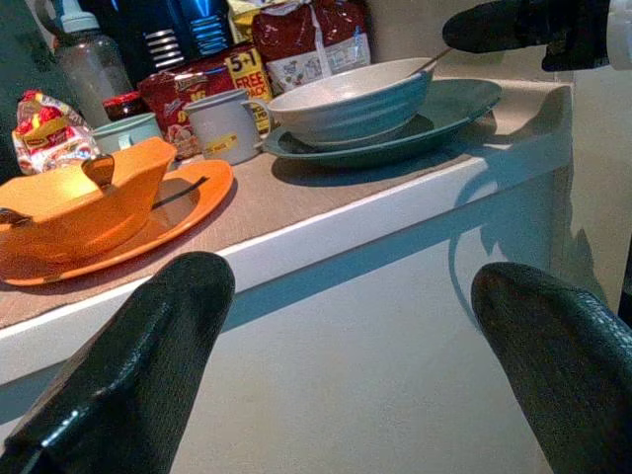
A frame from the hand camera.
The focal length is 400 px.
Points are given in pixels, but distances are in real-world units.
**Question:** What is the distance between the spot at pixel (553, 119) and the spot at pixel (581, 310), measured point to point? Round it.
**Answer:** 33cm

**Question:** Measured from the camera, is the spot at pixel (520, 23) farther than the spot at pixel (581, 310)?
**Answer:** Yes

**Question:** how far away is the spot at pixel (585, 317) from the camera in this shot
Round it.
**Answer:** 7cm

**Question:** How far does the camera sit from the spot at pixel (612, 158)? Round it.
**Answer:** 37cm

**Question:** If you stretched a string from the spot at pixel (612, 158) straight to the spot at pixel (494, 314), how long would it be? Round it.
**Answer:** 37cm

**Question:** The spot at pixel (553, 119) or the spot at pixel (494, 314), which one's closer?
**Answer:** The spot at pixel (494, 314)

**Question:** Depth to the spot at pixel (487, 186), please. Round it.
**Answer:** 34cm

